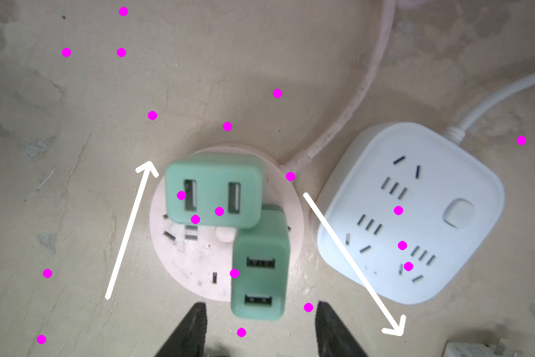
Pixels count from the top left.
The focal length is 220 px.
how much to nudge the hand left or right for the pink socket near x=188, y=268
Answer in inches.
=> Left: 1.9 inches.
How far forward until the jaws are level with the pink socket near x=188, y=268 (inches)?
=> About 2.0 inches.
